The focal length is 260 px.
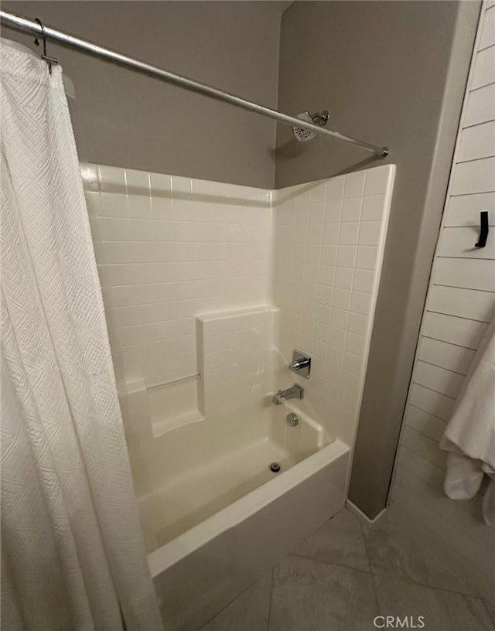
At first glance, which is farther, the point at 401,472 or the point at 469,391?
the point at 401,472

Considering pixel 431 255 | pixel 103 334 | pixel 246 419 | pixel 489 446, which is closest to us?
pixel 103 334

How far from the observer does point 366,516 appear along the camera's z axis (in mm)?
1299

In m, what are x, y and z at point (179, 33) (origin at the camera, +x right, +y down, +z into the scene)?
(-0.29, -1.19, 1.09)

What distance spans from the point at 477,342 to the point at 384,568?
1.05 meters

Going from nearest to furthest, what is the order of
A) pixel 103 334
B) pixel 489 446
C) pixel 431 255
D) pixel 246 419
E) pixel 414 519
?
pixel 103 334, pixel 489 446, pixel 431 255, pixel 414 519, pixel 246 419

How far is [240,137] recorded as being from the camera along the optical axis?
1324mm

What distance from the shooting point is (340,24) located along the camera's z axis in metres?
1.06

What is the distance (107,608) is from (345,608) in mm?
894

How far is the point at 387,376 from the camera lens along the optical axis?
1.08 metres

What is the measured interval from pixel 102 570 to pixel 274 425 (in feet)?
3.83

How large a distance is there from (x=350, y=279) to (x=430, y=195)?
397 mm

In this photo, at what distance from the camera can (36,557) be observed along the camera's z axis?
572 millimetres

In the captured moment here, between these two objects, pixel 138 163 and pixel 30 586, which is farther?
pixel 138 163

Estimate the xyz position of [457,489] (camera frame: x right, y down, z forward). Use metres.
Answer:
(0.79, 0.66, 0.97)

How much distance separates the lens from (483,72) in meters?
0.81

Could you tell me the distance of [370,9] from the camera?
37.8 inches

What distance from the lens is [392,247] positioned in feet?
3.26

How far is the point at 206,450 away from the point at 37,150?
154cm

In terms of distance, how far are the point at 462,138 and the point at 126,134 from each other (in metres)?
1.25

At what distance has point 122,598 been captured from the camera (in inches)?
28.2

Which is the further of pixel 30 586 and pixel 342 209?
pixel 342 209

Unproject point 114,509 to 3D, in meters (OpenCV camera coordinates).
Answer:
(-0.33, 0.49, 0.65)
